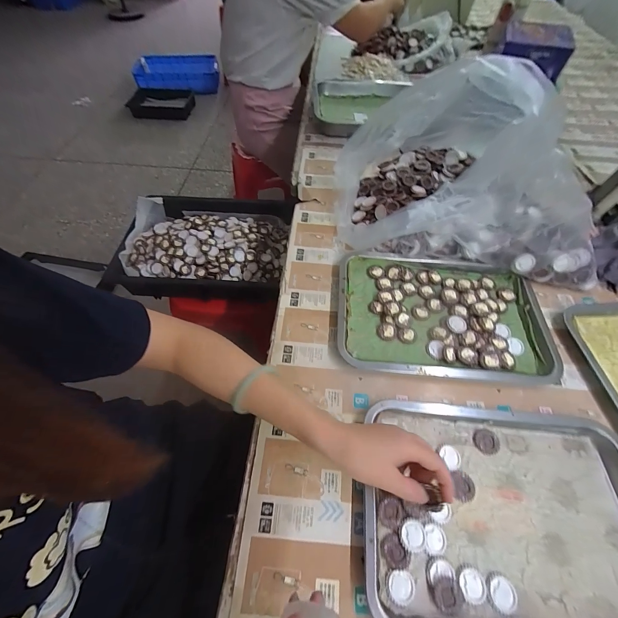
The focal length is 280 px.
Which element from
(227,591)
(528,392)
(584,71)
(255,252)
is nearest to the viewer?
(227,591)

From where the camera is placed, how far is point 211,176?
199.3 centimetres

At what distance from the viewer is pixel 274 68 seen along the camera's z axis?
3.106 feet

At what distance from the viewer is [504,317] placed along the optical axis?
1.444 ft

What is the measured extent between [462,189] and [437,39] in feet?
2.912

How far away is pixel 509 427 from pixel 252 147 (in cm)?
123.1

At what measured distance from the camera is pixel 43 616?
192mm

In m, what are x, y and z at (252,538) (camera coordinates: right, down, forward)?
(-0.059, 0.242, 0.297)

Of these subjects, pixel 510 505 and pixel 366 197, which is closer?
pixel 510 505

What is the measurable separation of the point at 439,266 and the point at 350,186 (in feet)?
0.762

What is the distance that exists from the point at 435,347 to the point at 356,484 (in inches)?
8.44

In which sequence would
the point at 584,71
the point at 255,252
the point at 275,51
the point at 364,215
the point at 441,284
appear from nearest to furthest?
1. the point at 441,284
2. the point at 364,215
3. the point at 255,252
4. the point at 275,51
5. the point at 584,71

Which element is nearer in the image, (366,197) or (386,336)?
(386,336)

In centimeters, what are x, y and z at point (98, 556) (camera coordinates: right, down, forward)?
(-28.7, 33.7, 38.4)

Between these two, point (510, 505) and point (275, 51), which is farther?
point (275, 51)

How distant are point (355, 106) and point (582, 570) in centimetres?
100.9

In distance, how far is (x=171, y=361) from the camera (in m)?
0.309

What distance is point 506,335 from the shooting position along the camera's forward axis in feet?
1.386

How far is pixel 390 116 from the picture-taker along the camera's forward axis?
441 mm

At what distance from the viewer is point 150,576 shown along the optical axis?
38.0cm

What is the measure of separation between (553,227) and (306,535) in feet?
1.743

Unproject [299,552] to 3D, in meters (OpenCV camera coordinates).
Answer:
(-0.010, 0.252, 0.292)

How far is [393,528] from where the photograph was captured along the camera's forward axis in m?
0.297
